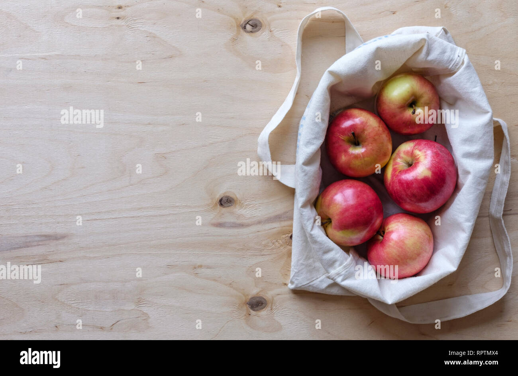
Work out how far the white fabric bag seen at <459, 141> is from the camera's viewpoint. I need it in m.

0.541 m

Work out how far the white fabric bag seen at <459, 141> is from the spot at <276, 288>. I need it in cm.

27.0 cm

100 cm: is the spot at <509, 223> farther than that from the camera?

no

